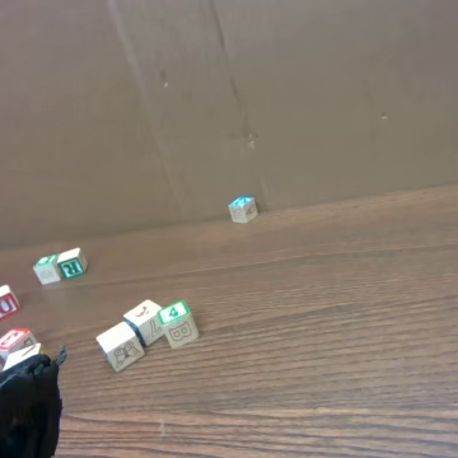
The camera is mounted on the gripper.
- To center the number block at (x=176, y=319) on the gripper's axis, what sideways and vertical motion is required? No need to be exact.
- 10cm to the left, 17cm down
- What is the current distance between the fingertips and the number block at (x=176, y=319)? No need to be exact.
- Roughly 32cm
